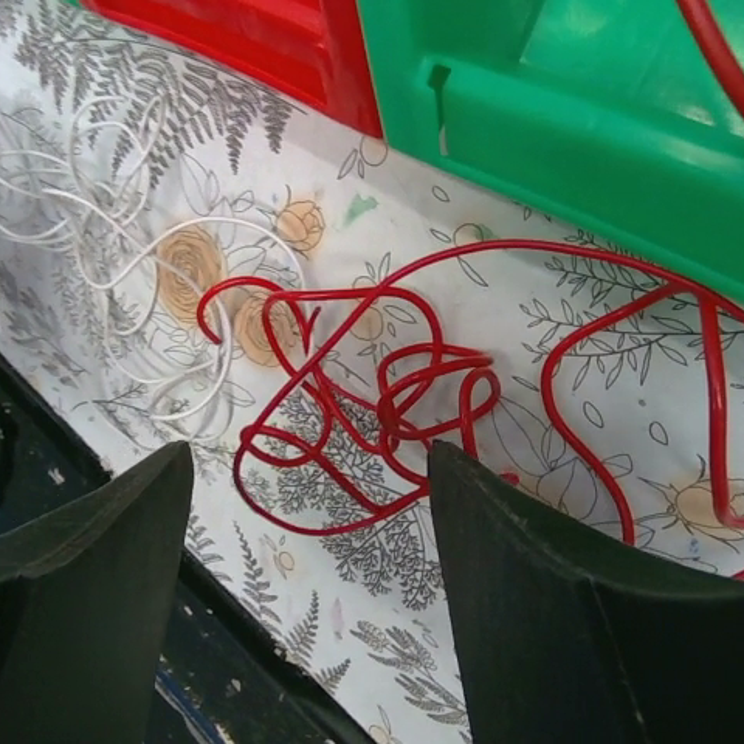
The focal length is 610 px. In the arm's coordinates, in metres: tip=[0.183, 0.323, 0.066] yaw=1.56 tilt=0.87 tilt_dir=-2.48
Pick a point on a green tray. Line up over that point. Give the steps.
Green tray: at (585, 109)
Spot straight below the gripper: (407, 411)
Error right in the picture ~ 0.056 m
Error up in the picture ~ 0.075 m
Picture right, in the arm's axes = (cos(yaw), sin(yaw)) = (cos(1.56), sin(1.56)) = (0.011, 1.000)
Picture up, in the arm's axes = (-sin(yaw), cos(yaw)) = (-1.000, 0.011)
Move = error right * picture right + error up * picture up = 0.056 * (0.011, 1.000) + 0.075 * (-1.000, 0.011) = (-0.074, 0.057) m
Goal = tip + move = (0.183, 0.323) + (-0.074, 0.057) = (0.109, 0.380) m
Length of the move = sqrt((-0.074)**2 + 0.057**2) = 0.093 m
Lined up before moving (within 0.02 m)? 0.093 >= 0.02, so no
